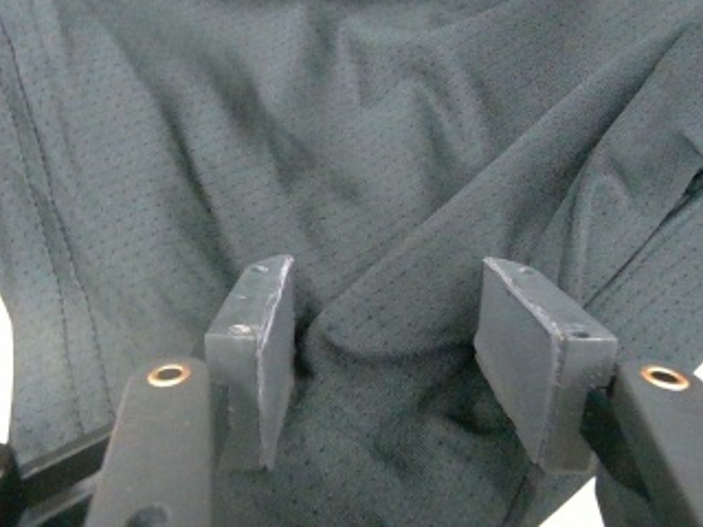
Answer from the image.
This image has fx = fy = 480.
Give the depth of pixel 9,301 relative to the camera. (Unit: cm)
12.6 cm
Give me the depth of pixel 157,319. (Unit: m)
0.132 m
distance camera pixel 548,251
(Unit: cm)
13.8 cm
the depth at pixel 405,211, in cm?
15.0 cm
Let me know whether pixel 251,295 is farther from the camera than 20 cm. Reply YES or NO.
NO
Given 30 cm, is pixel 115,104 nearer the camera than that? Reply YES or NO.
YES
